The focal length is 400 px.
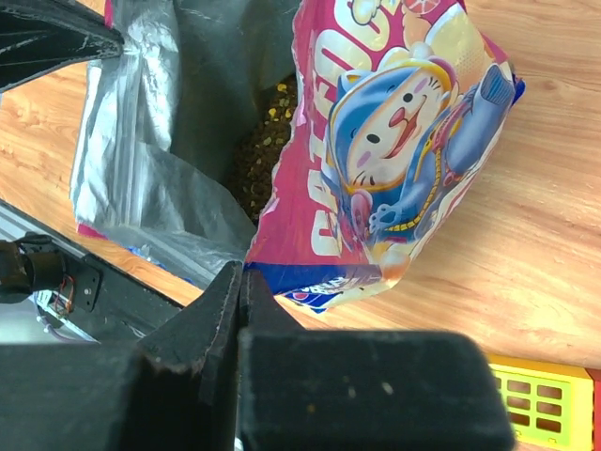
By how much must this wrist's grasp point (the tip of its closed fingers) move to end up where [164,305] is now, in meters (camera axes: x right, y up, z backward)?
(-0.172, -0.097, -0.409)

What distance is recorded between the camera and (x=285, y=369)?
0.032 meters

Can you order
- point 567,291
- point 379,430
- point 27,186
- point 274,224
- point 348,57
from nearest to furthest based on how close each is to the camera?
point 379,430, point 274,224, point 348,57, point 567,291, point 27,186

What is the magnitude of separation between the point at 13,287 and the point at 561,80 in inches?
26.86

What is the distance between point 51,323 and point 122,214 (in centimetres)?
59.4

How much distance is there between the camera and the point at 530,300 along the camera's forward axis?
397mm

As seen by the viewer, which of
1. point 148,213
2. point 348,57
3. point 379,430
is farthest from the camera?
point 148,213

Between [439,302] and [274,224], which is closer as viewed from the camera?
[274,224]

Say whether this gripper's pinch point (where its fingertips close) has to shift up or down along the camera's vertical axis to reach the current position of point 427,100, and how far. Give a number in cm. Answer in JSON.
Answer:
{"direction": "up", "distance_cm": 7.9}

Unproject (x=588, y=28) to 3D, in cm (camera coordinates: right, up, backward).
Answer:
(25.0, 17.3, -37.8)

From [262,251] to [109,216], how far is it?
0.097 meters

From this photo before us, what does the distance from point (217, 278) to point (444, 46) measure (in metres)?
0.162

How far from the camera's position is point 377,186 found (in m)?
0.205

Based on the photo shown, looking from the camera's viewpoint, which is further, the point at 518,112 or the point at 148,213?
the point at 518,112

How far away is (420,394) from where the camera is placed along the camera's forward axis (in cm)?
3.2

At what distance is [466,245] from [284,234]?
0.318 m

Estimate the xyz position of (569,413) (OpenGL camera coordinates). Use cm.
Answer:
(22.2, -15.7, -35.8)

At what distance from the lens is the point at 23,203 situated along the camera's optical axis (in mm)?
679

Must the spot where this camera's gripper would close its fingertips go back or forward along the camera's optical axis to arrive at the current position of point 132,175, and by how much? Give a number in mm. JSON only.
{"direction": "forward", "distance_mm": 51}

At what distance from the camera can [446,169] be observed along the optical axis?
24.3 centimetres

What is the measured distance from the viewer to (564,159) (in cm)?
38.5

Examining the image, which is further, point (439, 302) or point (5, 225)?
point (5, 225)

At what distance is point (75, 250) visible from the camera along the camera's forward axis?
628 millimetres

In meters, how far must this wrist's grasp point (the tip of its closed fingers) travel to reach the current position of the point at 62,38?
0.156

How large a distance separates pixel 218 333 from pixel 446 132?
18.8 cm

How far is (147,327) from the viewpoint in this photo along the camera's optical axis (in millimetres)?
567

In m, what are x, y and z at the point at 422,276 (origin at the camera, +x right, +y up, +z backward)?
(0.124, -0.053, -0.431)
